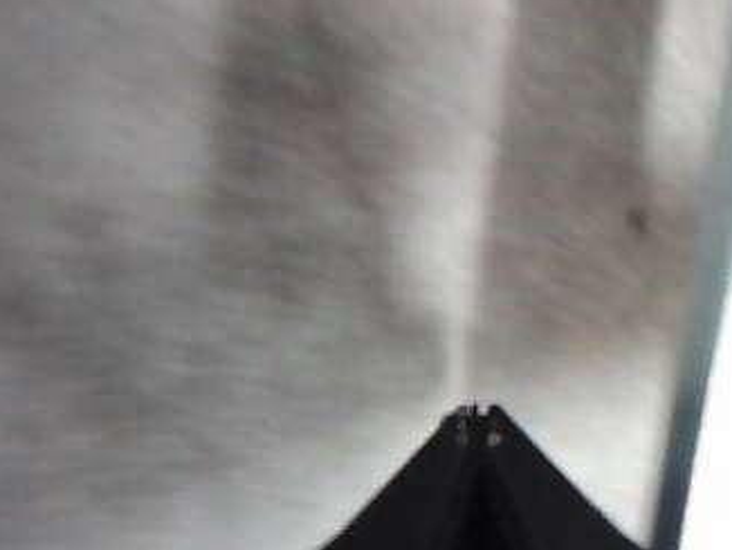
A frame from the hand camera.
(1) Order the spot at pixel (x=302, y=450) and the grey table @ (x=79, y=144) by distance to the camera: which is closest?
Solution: The grey table @ (x=79, y=144) is the nearer one.
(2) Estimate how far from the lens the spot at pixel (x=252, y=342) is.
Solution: Estimated at 0.127m.
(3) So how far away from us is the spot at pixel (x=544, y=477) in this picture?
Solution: I'd estimate 0.107m.
